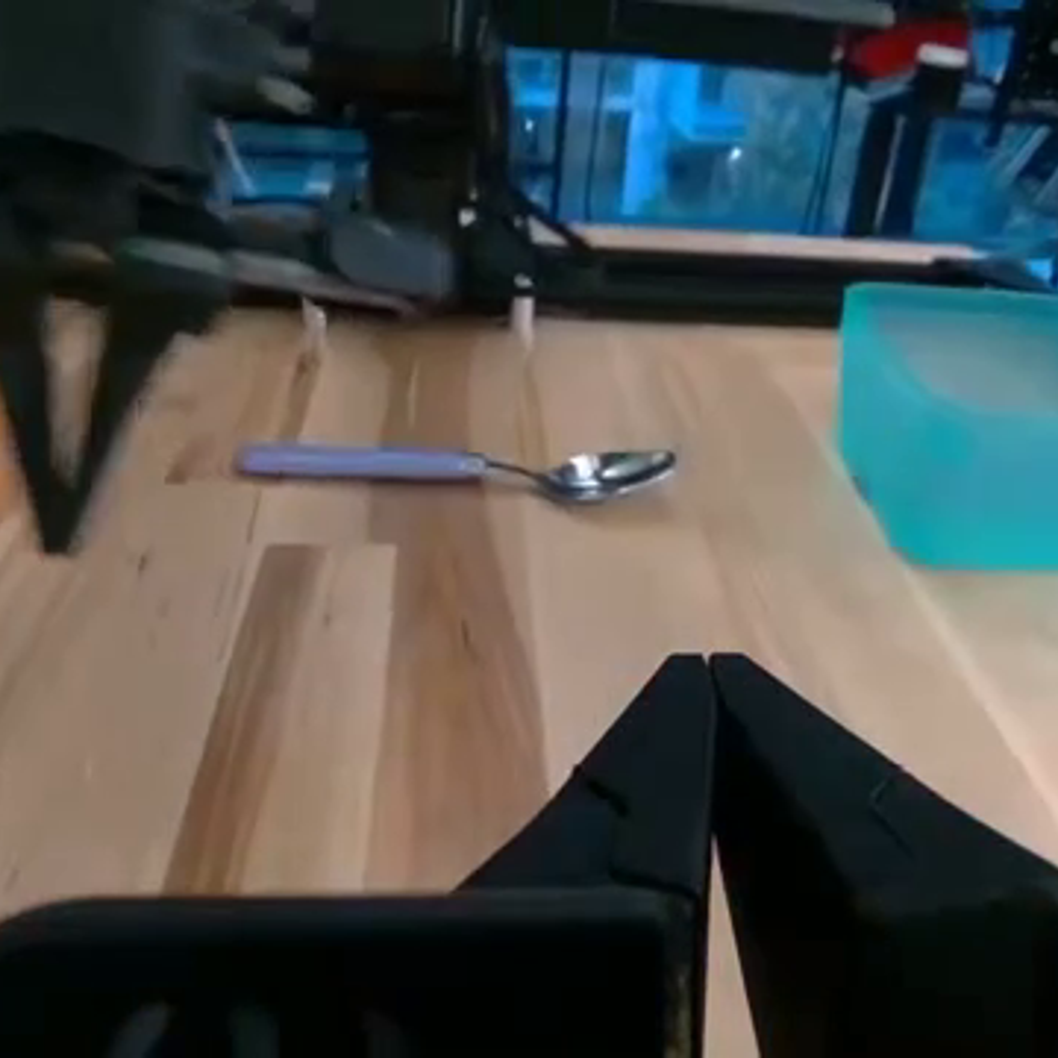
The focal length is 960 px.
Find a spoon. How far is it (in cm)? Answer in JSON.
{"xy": [598, 474], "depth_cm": 36.7}
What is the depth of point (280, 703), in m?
0.262
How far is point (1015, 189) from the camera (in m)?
3.177
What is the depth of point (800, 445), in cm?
42.2
